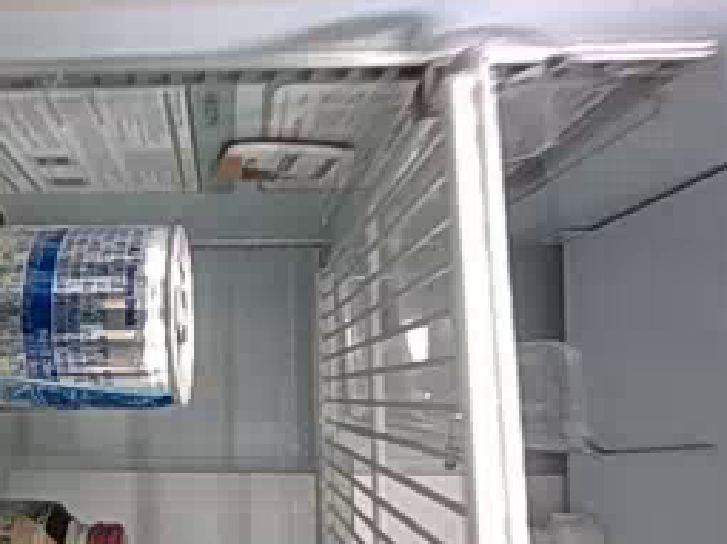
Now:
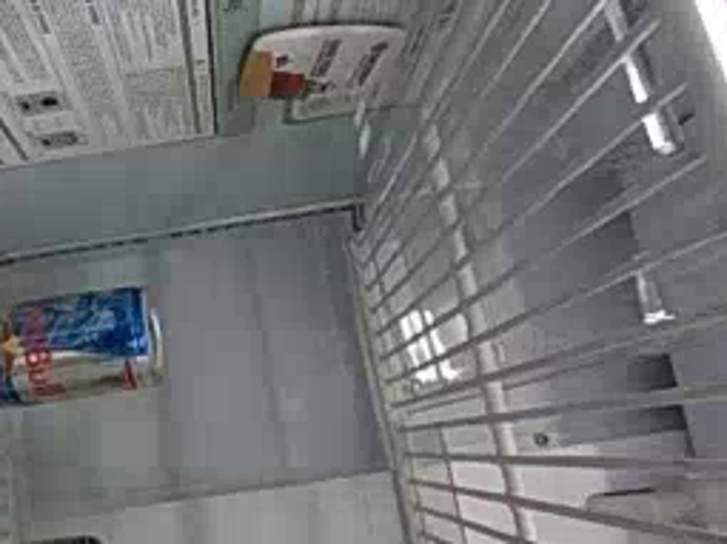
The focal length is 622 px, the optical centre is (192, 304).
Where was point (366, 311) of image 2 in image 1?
[320, 336]
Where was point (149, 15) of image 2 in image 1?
[144, 124]
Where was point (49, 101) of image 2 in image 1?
[62, 160]
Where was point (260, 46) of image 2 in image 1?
[233, 151]
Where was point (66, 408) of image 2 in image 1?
hidden
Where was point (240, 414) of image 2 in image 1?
[200, 406]
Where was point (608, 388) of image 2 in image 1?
hidden
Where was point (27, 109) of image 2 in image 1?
[42, 163]
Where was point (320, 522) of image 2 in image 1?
[251, 506]
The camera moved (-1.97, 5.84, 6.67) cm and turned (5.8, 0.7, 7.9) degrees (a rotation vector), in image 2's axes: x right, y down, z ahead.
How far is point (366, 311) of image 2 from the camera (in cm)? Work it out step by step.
Match in image 1: (320, 336)
Lens distortion: small
Corrected for the turn = (320, 336) rotated by (-5.8, -0.7, -7.9) degrees = (321, 382)
Parallax in y = 382 - 311 = 71 px
Pixels from centre = 382 - 304 = 78 px
Depth = (focal length × move down - pixels from centre × move ahead) / parallax = (622 × 5.84 - 78 × 6.67) / 71 = (3632.48 - 520.26) / 71 = 3112.22 / 71 = 43.8 cm
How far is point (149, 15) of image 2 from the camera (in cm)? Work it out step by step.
Match in image 1: (144, 124)
Lens distortion: small
Corrected for the turn = (144, 124) rotated by (-5.8, -0.7, -7.9) degrees = (118, 199)
Parallax in y = 199 - 15 = 184 px
Pixels from centre = 199 - 304 = -105 px
Depth = (focal length × move down - pixels from centre × move ahead) / parallax = (622 × 5.84 - (-105) × 6.67) / 184 = (3632.48 - (-700.35)) / 184 = 4332.83 / 184 = 23.5 cm
